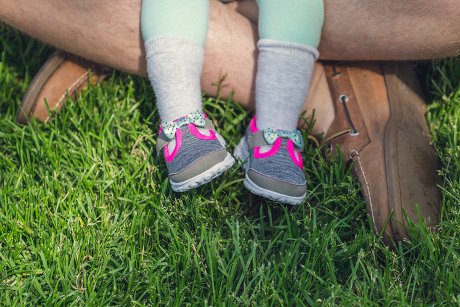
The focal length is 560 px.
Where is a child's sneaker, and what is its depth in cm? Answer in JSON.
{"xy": [273, 164], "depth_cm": 55.5}
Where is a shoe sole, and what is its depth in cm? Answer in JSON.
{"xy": [257, 188], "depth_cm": 54.5}
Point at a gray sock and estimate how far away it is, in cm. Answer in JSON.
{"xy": [282, 82], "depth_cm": 57.6}
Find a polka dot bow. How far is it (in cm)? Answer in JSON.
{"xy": [182, 122], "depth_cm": 55.5}
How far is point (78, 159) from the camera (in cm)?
61.5
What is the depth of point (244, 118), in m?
0.652
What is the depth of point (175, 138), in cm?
55.9
